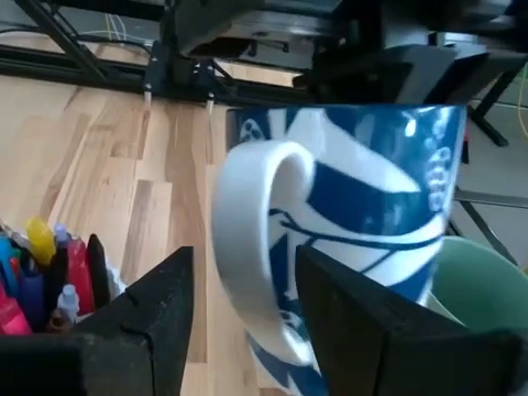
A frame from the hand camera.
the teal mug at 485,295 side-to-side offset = Right 19.2 centimeters
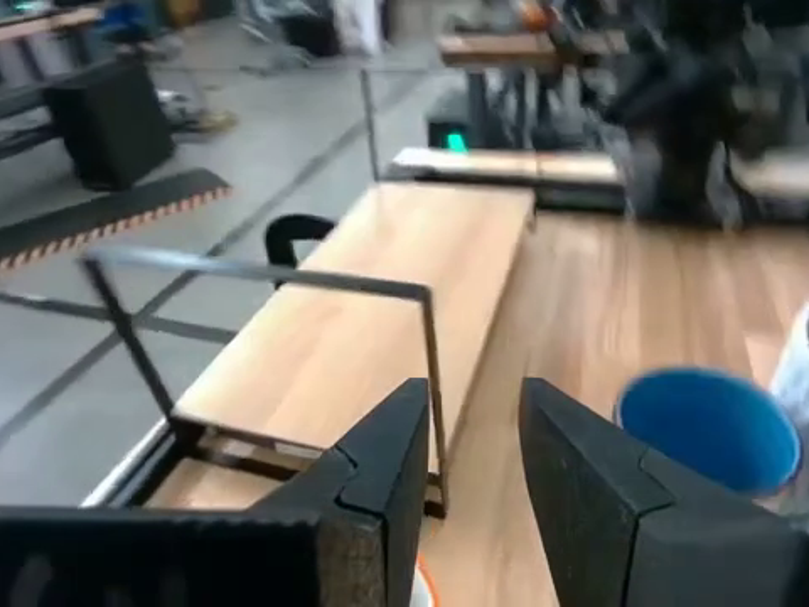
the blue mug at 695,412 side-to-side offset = Right 13.9 centimeters
